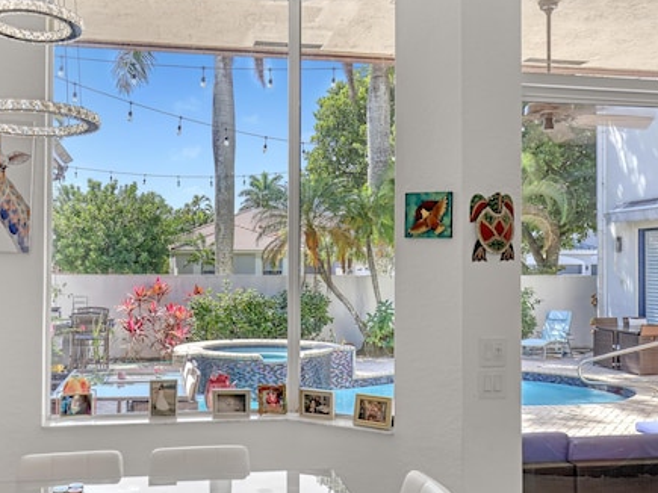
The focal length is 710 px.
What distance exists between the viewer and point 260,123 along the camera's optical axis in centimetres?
354

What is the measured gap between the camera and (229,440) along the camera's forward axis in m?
3.30

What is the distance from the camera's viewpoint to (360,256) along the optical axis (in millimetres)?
3434

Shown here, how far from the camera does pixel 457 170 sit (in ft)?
9.91

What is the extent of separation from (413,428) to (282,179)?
136cm

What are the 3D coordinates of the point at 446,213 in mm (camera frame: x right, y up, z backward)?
(502, 139, -3033)

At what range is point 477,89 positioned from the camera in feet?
9.95

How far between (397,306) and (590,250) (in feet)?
3.07

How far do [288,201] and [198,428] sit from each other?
1.18m

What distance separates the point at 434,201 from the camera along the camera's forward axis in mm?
3071

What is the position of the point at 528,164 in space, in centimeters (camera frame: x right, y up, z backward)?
(90, 37, -324)

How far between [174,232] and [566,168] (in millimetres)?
1885

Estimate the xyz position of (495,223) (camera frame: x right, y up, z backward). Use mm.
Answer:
(702, 99, -3016)

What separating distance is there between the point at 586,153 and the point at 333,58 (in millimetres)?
1282

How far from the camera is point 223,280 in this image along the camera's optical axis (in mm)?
3510

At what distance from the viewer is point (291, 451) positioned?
334cm

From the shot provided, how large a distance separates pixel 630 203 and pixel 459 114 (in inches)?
38.4

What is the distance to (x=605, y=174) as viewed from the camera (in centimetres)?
332
